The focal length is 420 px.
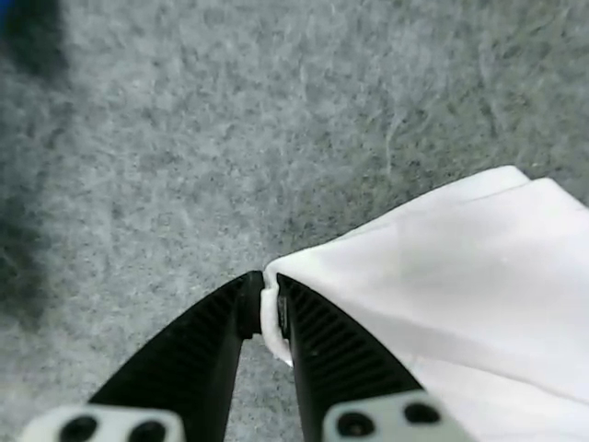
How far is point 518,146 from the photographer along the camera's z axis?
124 mm

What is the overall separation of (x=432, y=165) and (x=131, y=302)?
0.352ft

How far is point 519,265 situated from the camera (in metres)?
0.128

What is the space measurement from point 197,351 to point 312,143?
6.6cm

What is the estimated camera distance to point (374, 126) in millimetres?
122

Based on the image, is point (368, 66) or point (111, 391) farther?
point (368, 66)

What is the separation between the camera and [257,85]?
118 mm

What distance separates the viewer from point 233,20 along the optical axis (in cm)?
11.3

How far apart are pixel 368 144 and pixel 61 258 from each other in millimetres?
104

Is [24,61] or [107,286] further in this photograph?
[107,286]

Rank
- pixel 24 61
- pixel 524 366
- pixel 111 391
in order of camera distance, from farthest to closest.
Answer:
1. pixel 524 366
2. pixel 24 61
3. pixel 111 391

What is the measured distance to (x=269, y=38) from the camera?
0.115 meters

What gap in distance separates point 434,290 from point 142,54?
0.111 meters

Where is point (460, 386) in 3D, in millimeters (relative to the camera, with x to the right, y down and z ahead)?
(59, 57, 141)

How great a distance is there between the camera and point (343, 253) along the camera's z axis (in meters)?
0.130

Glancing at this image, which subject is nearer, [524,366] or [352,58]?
[352,58]

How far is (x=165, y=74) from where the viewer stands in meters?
0.118

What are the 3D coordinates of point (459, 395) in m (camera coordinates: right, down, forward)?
(0.059, 0.060, 0.141)

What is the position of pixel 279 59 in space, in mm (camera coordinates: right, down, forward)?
(-1, -43, 116)

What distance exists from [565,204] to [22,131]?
0.160 m

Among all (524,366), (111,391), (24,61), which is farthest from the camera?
(524,366)

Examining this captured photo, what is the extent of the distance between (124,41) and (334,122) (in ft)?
0.203

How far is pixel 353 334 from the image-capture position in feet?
0.330
